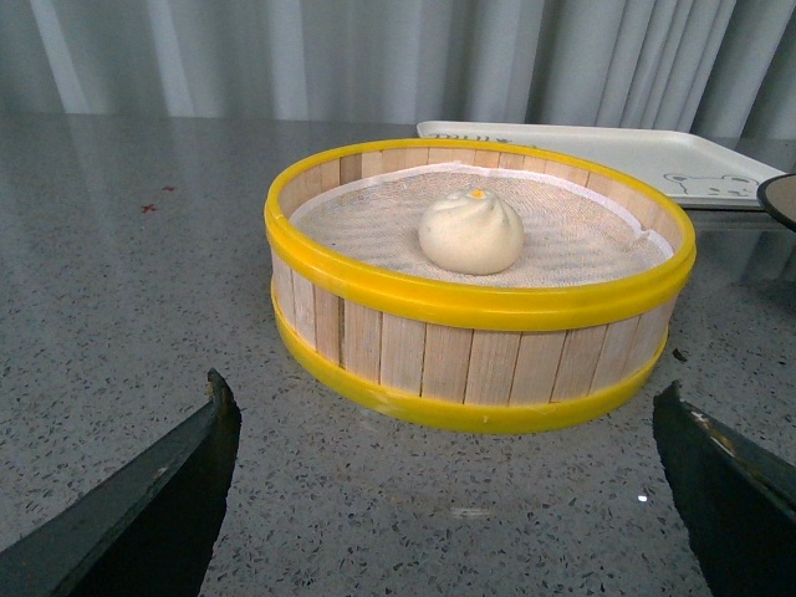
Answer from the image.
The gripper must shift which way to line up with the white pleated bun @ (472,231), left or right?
right

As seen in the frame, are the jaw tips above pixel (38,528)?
yes

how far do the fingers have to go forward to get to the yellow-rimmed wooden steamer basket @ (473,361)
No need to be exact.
7 centimeters

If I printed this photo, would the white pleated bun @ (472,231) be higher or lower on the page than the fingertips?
higher

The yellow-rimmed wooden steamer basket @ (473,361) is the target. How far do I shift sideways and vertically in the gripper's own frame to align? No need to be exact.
2 centimeters to the right, 4 centimeters down

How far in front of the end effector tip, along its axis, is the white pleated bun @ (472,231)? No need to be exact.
16 centimeters

